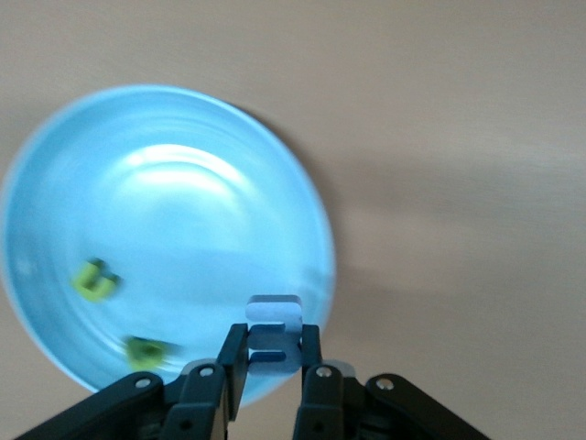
Input: i need the depth for the blue letter at [274, 335]
Output: 14.8 cm
Input: What's the camera's distance to the point at [529, 147]?
Output: 20.6 cm
Input: depth of the blue plate at [55, 229]
Output: 22.3 cm
Input: Depth of the point at [439, 379] from the viewer?
Output: 23.7 cm
Input: How far away does the point at [450, 45] sit from the point where this was shot?
Output: 19.9 cm
Input: Work out how far the point at [331, 74] is from the camera's viewpoint.
Output: 20.6 cm
Input: Guess how far the point at [110, 103] is from the lens.
Output: 19.6 cm
Input: Between the blue plate at [55, 229] and the blue letter at [274, 335], how far is it?
Output: 16.7 cm
